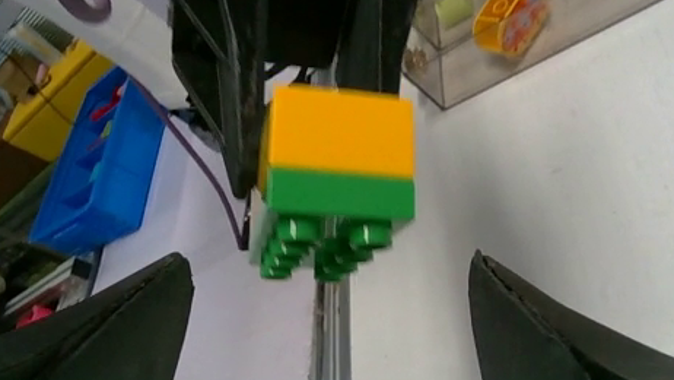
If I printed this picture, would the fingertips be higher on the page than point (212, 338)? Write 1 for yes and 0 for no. 1
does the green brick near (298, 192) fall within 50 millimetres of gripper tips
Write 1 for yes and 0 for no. 1
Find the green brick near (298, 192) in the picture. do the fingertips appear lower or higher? lower
